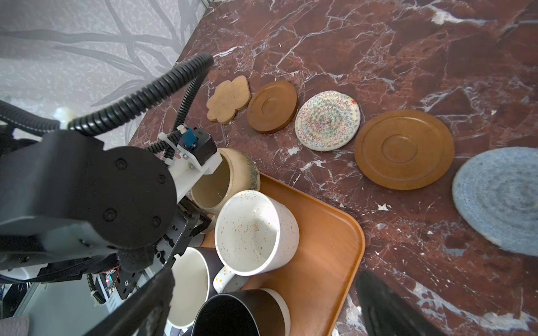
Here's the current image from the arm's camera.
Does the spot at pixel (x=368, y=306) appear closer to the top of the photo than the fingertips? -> no
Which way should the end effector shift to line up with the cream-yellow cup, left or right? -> left
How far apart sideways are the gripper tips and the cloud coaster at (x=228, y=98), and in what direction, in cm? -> left by 7.3
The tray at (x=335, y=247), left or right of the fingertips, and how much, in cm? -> right by 10.3
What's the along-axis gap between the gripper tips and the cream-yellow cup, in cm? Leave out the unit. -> 16.7
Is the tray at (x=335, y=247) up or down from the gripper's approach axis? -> down
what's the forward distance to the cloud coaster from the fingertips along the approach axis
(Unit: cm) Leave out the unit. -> 41.2
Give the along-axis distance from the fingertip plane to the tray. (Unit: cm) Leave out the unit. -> 12.3
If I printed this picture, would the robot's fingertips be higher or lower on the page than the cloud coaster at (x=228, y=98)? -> lower
